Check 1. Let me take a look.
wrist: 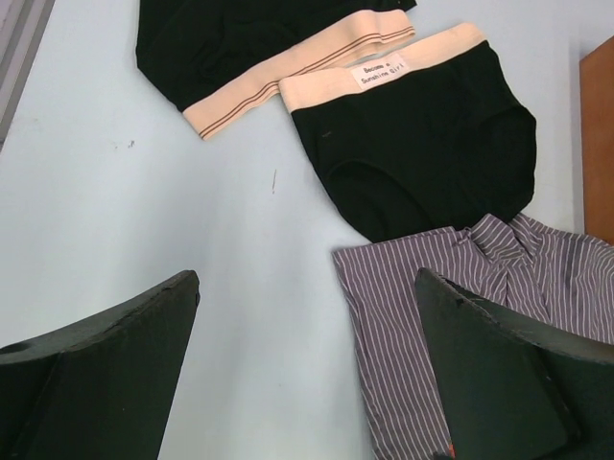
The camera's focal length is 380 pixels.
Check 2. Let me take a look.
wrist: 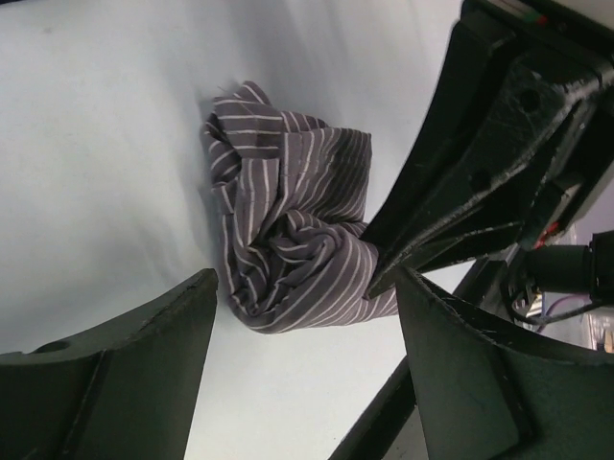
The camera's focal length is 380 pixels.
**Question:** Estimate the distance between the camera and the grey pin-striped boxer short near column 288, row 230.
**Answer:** roughly 17 centimetres

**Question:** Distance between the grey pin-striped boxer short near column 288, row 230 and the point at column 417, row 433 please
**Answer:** roughly 22 centimetres

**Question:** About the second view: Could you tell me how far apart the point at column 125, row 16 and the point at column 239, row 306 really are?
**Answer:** roughly 13 centimetres

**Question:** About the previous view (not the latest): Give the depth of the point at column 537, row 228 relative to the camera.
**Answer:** roughly 42 centimetres

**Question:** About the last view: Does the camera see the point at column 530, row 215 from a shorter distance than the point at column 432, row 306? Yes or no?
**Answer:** no

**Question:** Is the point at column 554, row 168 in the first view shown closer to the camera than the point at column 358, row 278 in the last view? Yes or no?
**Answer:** no

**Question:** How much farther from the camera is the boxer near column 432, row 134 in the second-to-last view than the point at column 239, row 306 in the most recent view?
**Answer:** 24 centimetres

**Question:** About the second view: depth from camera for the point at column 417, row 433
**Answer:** roughly 29 centimetres

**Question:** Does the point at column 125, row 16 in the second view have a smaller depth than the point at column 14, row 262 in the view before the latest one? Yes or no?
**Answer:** yes

